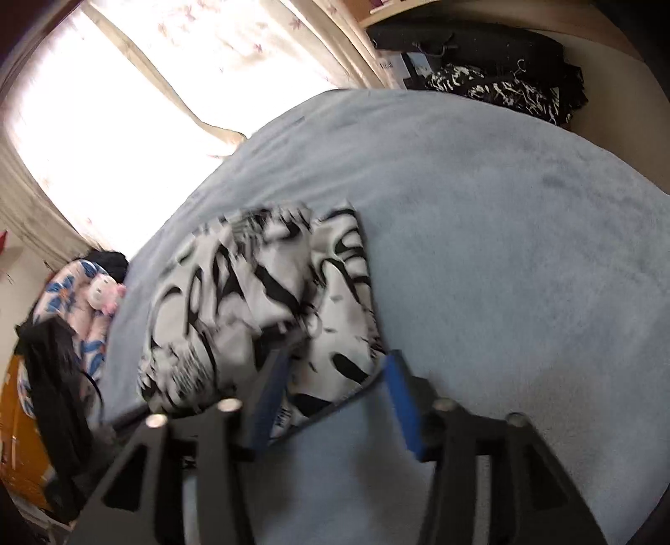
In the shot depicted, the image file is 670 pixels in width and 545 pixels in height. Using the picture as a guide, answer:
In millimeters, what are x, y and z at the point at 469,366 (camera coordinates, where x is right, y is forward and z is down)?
(83, 139, 49)

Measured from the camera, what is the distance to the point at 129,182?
3.122 feet

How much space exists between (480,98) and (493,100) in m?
0.044

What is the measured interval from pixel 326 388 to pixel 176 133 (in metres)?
1.344

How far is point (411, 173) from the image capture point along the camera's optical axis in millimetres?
285

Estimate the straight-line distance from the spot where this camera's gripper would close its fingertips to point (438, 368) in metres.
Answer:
0.070

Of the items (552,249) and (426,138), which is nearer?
(552,249)

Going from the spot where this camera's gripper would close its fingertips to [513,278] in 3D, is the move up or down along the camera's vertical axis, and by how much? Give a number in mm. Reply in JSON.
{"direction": "up", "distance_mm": 43}

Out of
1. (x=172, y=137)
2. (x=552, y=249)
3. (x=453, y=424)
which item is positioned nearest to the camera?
(x=453, y=424)

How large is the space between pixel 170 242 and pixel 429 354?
0.921 metres

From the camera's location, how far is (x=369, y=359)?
0.563 ft

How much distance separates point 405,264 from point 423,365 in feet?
0.305

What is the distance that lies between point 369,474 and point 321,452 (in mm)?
41

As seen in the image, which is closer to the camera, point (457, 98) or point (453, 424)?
point (453, 424)

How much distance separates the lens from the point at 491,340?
0.140 m

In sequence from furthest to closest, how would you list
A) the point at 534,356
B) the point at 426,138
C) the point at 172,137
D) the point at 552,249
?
the point at 172,137 → the point at 426,138 → the point at 552,249 → the point at 534,356

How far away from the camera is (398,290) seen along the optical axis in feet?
0.674

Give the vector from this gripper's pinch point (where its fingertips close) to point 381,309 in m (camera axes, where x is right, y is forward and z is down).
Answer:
(0.036, 0.075, -0.019)

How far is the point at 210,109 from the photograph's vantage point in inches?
35.40

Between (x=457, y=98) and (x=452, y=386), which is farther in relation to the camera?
(x=457, y=98)

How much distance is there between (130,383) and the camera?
0.393m

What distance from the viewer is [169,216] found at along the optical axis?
3.839 ft

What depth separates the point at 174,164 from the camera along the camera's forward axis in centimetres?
100.9

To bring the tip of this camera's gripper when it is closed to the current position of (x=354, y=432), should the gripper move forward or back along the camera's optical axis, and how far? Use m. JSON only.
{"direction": "forward", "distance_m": 0.029}

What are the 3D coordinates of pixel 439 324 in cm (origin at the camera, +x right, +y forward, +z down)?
(7.3, 17.0, 2.6)

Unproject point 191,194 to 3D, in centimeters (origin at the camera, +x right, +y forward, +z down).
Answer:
(-71.2, 106.5, -46.0)

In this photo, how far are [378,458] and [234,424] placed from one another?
114 millimetres
